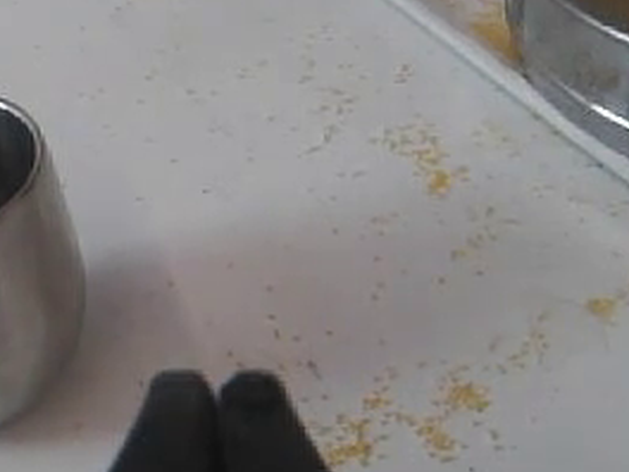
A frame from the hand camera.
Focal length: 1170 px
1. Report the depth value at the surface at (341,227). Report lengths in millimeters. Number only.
374
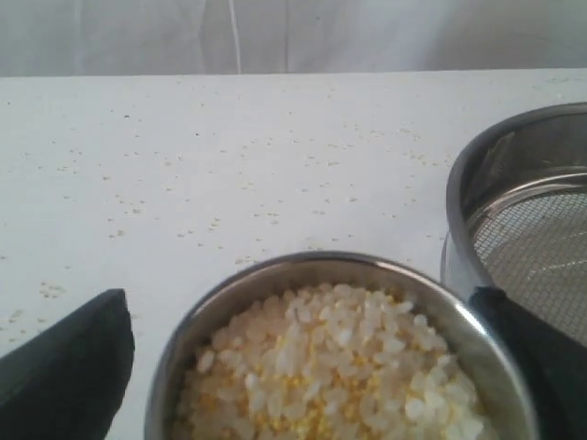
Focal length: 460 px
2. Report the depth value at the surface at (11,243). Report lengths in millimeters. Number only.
219
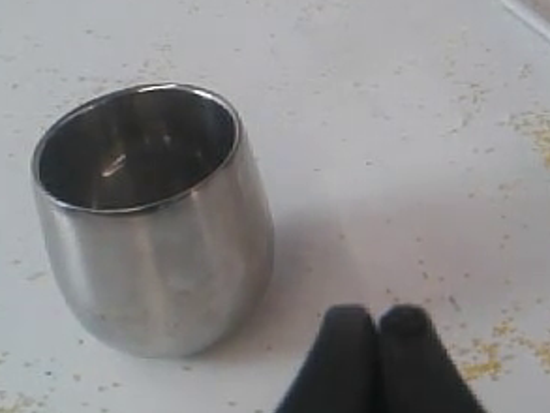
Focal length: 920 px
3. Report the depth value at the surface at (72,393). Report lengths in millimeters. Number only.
319
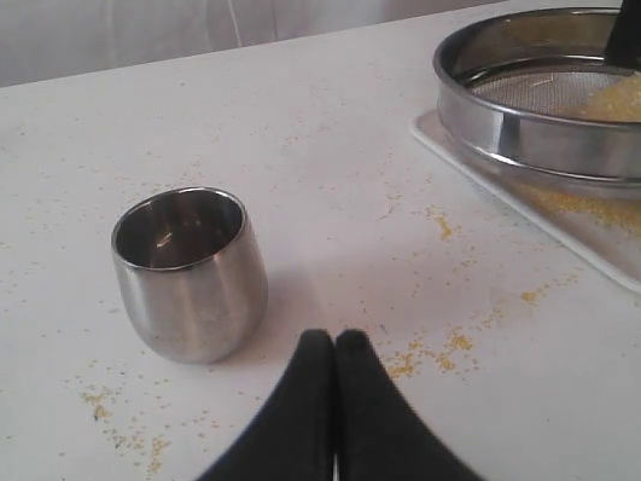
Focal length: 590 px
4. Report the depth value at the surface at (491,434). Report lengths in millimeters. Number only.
272
